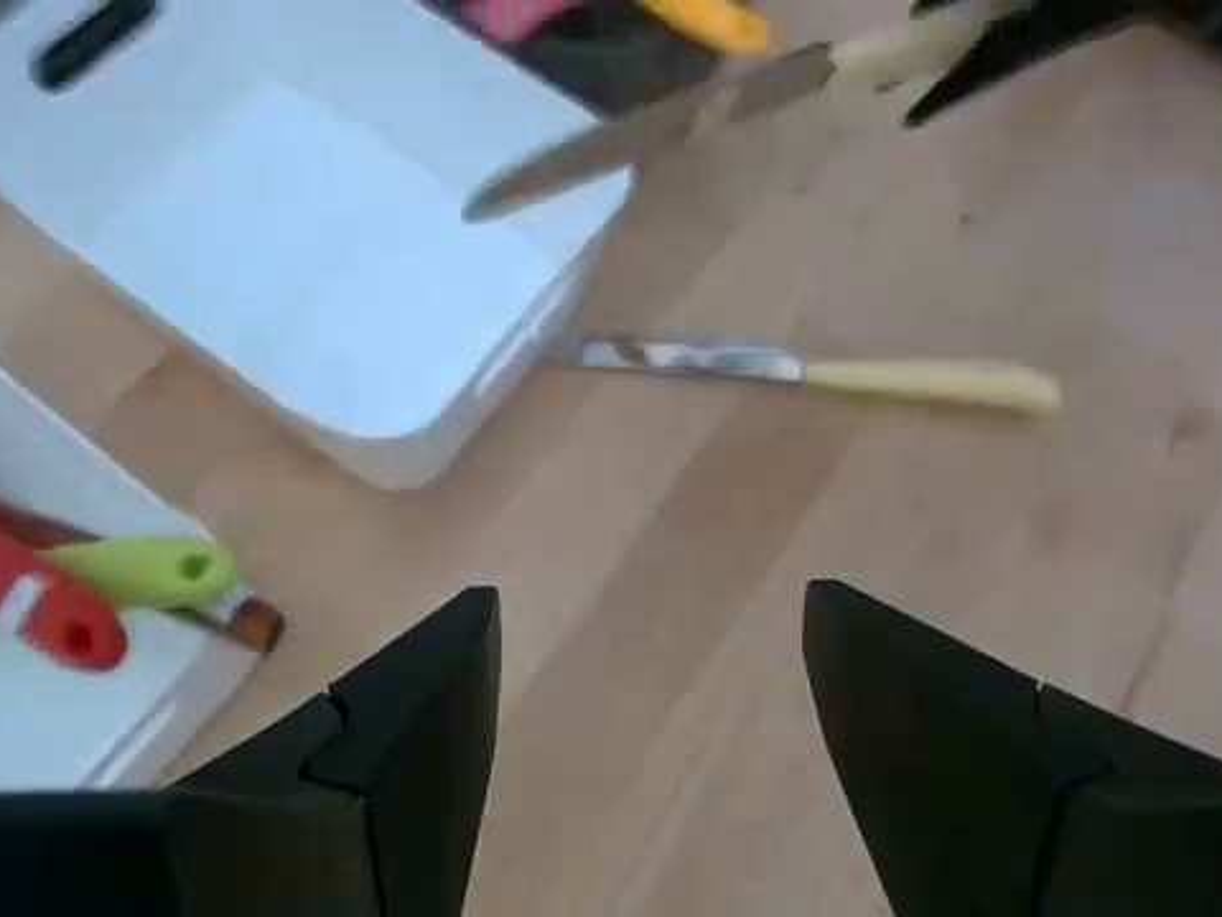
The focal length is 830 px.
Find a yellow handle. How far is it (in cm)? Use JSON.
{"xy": [966, 383], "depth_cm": 33.4}
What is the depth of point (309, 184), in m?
0.34
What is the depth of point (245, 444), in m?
0.30
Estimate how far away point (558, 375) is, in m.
0.32
